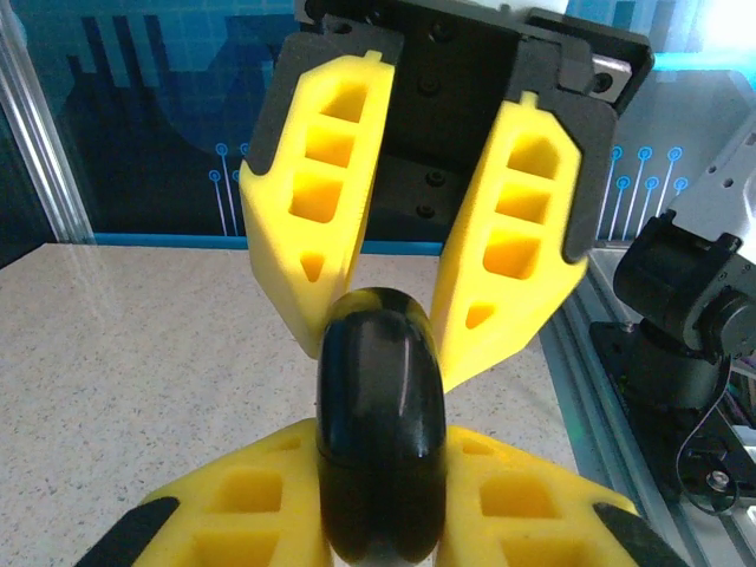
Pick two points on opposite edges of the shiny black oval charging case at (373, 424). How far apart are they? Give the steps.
Physical span ~ 1.9 cm
Endpoints: (317, 424), (445, 424)
Span in the image = 445 - 317 = 128 px
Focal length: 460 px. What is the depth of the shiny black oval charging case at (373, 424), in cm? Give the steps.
Depth = focal length * physical span / span in the image = 460 * 1.9 / 128 = 6.8 cm
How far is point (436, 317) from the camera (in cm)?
9.5
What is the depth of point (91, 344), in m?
0.475
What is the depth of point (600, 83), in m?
0.125
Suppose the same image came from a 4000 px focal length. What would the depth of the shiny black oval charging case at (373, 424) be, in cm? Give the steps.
Depth = focal length * physical span / span in the image = 4000 * 1.9 / 128 = 59.4 cm
